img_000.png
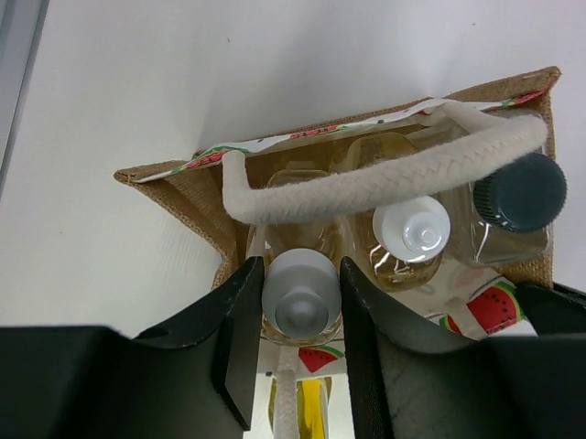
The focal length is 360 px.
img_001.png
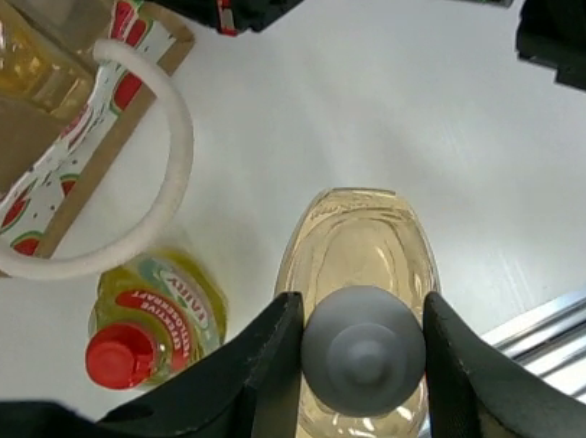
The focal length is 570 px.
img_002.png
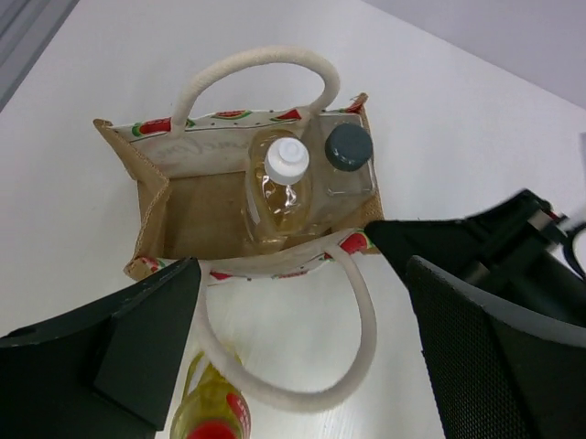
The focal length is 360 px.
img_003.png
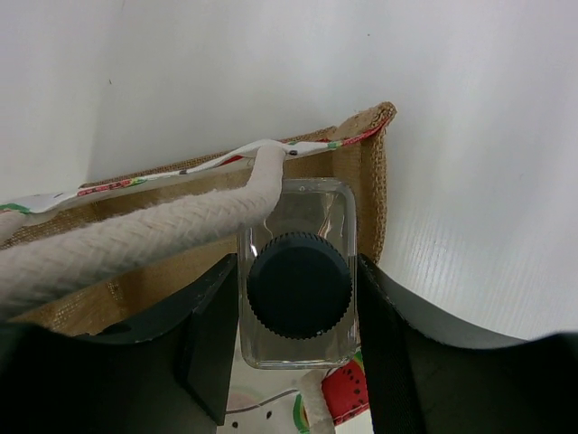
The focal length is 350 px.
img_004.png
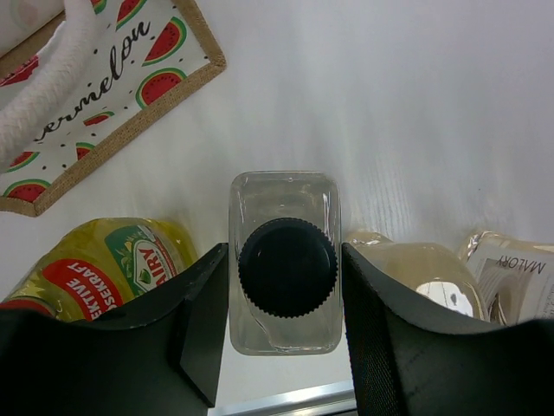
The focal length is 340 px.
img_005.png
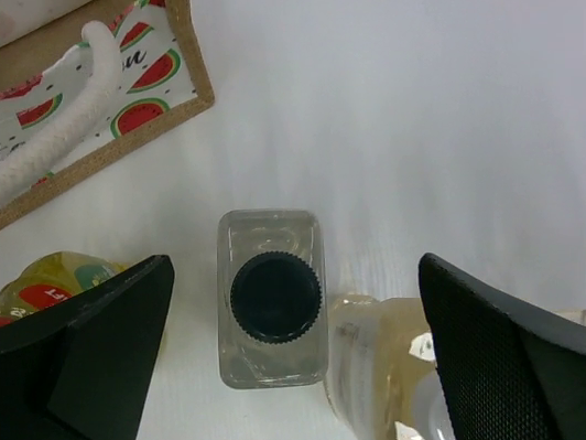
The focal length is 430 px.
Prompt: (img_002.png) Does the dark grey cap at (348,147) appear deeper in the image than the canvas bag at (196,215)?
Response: Nope.

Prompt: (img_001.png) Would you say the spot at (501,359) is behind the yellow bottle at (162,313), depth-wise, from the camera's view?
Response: Nope.

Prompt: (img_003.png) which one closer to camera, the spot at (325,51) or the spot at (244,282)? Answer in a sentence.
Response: Comparing how far the spot at (325,51) and the spot at (244,282) are from the camera, the nearer is the spot at (244,282).

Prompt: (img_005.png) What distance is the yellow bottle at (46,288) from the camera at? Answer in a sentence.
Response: The distance from the camera to the yellow bottle at (46,288) is 0.177 m.

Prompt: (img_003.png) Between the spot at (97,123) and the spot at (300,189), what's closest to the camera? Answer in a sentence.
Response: In the comparison between the spot at (97,123) and the spot at (300,189), the closer to the camera is the spot at (300,189).

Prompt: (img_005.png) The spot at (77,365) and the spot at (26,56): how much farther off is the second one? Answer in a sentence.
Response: Compared with the spot at (77,365), the spot at (26,56) is farther from the lens by 0.254 m.

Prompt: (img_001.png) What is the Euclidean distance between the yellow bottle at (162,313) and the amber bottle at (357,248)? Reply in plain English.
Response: Straight-line distance, the yellow bottle at (162,313) to the amber bottle at (357,248): 0.150 m.

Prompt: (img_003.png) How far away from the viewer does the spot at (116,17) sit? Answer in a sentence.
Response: Looking through the camera, the spot at (116,17) is about 0.285 m away.

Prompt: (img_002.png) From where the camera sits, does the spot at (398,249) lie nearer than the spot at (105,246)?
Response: Yep.

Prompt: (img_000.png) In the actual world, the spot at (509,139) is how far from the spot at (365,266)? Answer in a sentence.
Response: The vector from the spot at (509,139) to the spot at (365,266) has a length of 0.115 m.

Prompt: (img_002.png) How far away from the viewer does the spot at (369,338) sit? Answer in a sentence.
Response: The image puts the spot at (369,338) at a depth of 0.221 m.

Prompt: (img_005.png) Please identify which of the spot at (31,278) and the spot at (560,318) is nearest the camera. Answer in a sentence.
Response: Of the spot at (31,278) and the spot at (560,318), the one in front from the camera's view is the spot at (560,318).

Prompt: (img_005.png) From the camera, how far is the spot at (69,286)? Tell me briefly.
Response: The depth of the spot at (69,286) is 0.191 m.

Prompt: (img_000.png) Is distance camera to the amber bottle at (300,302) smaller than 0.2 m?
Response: Yep.

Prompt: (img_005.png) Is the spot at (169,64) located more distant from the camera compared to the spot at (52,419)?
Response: Yep.

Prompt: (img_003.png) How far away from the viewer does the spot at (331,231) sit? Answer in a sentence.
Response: The spot at (331,231) lies at roughly 0.132 m from the camera.

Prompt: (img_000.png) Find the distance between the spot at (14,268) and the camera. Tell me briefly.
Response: The depth at the spot at (14,268) is 0.341 m.

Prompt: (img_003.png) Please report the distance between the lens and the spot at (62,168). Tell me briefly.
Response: The spot at (62,168) is at a depth of 0.297 m.

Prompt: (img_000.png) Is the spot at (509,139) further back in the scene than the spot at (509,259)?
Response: Nope.

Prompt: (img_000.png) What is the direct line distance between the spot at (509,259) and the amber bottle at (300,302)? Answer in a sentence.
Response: The direct distance between the spot at (509,259) and the amber bottle at (300,302) works out to 0.114 m.

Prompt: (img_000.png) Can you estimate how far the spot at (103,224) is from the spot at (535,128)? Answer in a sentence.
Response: The actual distance between the spot at (535,128) and the spot at (103,224) is close to 0.347 m.

